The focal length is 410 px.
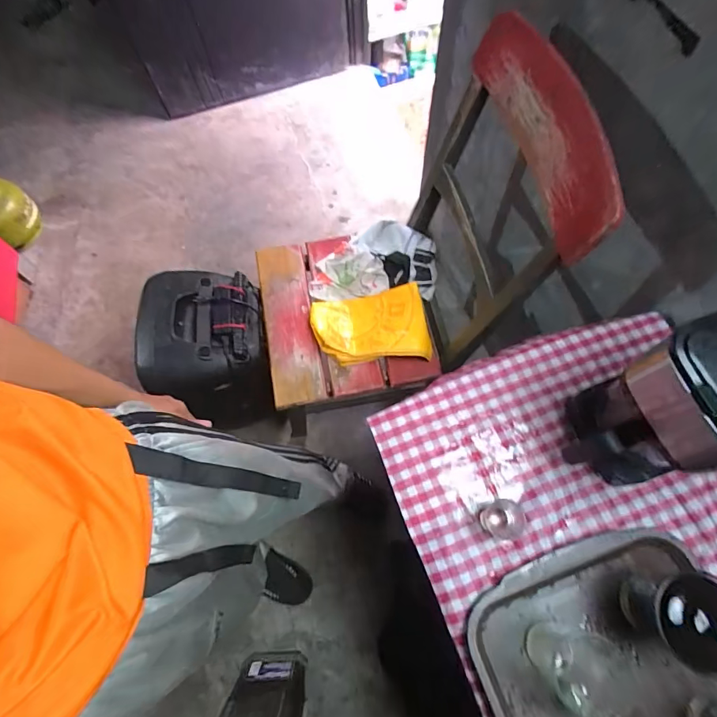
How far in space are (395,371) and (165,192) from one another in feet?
4.096

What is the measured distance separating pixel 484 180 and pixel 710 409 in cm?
77.0

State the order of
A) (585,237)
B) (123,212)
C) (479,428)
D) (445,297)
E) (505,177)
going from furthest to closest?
(123,212)
(445,297)
(505,177)
(479,428)
(585,237)

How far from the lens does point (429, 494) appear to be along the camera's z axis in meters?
0.563

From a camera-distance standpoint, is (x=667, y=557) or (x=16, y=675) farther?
(x=667, y=557)

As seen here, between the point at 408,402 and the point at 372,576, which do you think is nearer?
the point at 408,402

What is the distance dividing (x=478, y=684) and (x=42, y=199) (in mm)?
1988

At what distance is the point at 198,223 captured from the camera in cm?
153.4

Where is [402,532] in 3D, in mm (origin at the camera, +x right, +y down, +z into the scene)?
(120, 480, 1146)

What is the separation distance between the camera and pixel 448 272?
4.253 feet

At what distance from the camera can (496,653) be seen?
48.7cm

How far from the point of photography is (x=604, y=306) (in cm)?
76.8

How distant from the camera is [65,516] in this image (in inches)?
12.37

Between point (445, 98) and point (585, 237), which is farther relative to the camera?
point (445, 98)

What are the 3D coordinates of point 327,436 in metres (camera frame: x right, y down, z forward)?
(-0.093, 0.235, 1.257)

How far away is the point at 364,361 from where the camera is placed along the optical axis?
0.886 meters

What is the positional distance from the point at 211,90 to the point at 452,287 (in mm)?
1350

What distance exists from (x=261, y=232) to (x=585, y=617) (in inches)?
57.50

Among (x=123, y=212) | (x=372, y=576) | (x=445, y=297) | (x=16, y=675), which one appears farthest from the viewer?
(x=123, y=212)

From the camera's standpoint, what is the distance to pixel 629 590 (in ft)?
1.695

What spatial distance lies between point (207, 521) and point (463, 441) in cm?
34.8

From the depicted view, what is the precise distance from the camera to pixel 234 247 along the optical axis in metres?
1.505

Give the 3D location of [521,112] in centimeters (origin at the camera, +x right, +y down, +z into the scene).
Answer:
(25.5, -38.5, 65.0)
